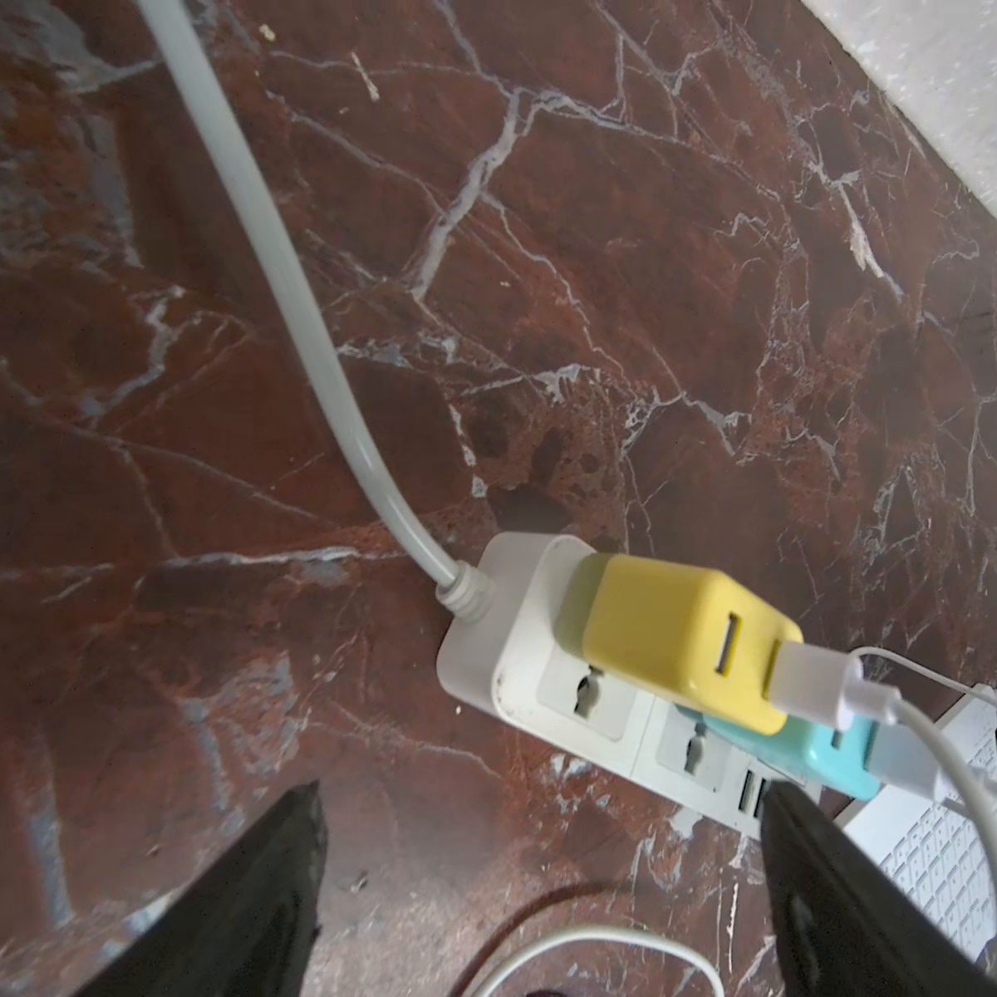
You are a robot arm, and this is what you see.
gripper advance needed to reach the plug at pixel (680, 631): 3.2 centimetres.
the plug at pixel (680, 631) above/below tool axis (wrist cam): Up 0.9 centimetres.
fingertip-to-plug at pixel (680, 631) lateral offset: Right 3.0 centimetres.
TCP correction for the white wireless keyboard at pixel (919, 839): Right 21.8 centimetres; down 22.1 centimetres.
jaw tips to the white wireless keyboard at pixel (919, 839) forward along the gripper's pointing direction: 14.0 centimetres.
